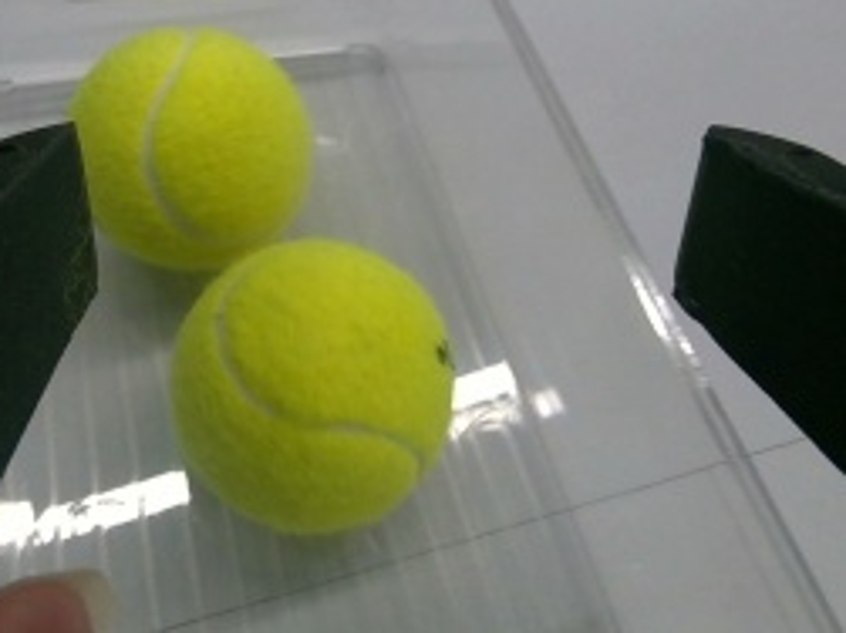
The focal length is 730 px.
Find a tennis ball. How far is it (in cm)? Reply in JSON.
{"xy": [311, 372], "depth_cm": 14.8}
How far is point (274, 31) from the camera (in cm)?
28.3
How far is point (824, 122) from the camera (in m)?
0.301
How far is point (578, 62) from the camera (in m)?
0.299
